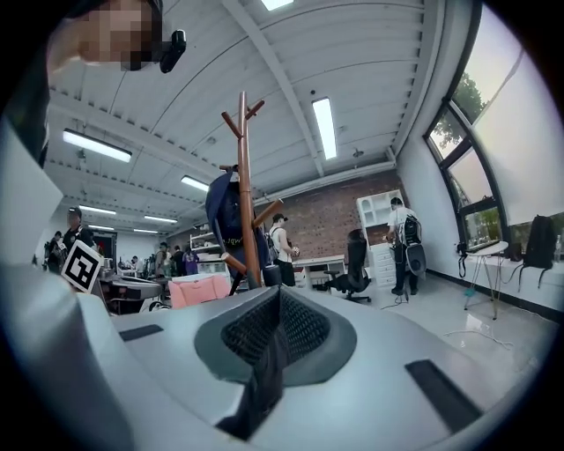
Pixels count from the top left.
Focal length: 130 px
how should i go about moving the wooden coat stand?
take off whatever is hanging on it first, then hold it by the main pole and keep it upright so it doesn't tip.
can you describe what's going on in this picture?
it's a fisheye view of a busy indoor workspace, with part of a grey gripper filling the bottom of the frame. a wooden coat stand with a dark item hanging on it stands in the middle, and several people are standing around the room. there's a brick wall at the back and big windows on the right.
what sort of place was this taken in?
it looks like a large open office or workshop with a white ceiling and strip lights.
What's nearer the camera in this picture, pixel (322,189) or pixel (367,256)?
pixel (367,256)
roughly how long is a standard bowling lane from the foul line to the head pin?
about 18 metres (60 feet)
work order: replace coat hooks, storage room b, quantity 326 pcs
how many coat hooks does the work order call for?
it calls for 326 pcs.
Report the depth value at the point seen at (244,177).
0.34 m
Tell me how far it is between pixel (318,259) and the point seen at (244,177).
2.93 m
